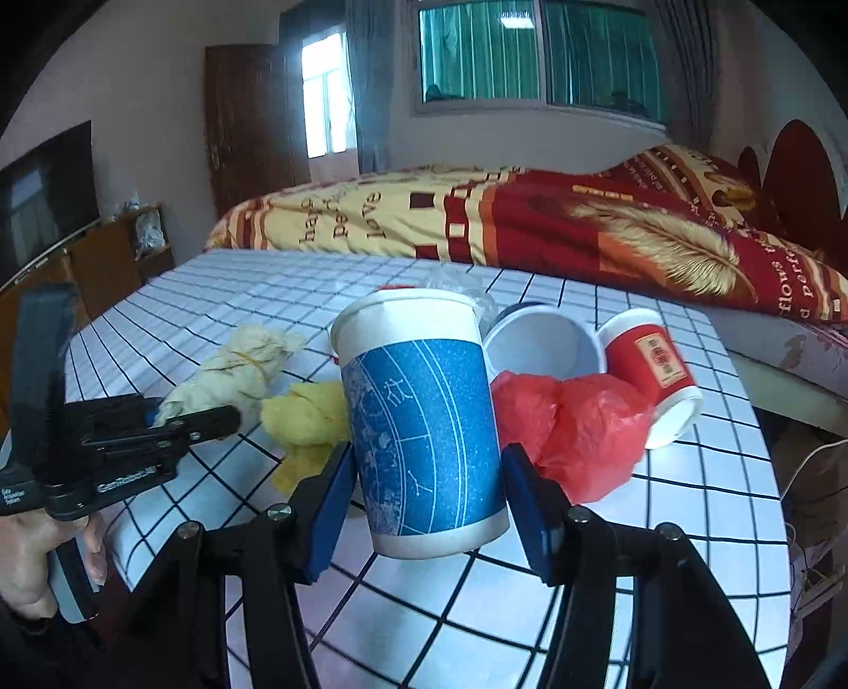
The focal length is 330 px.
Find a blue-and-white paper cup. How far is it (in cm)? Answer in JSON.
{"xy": [424, 424], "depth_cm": 9.6}
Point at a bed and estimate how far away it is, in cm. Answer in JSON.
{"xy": [530, 222], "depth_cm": 44.3}
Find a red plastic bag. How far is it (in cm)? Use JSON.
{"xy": [578, 424], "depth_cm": 13.4}
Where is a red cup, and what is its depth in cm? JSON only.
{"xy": [657, 370], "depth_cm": 16.7}
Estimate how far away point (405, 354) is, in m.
0.100
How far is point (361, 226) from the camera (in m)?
0.568
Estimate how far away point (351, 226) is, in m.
0.580
